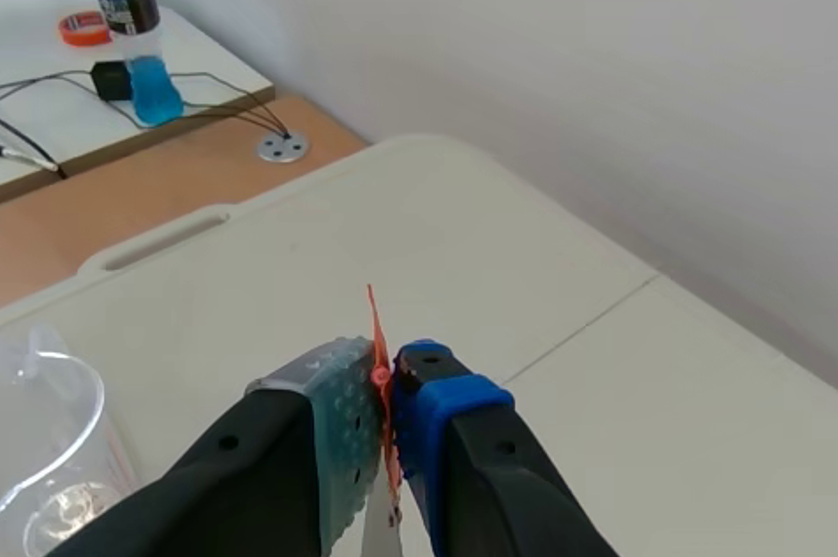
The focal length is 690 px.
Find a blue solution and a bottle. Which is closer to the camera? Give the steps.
Blue solution: pixel (156, 99), depth ≈ 98.5 cm
Bottle: pixel (129, 6), depth ≈ 87.0 cm
Comparison: 87.0 < 98.5
Closer to the camera: bottle
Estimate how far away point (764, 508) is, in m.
0.402
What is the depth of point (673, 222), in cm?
66.4
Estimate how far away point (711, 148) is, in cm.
59.3
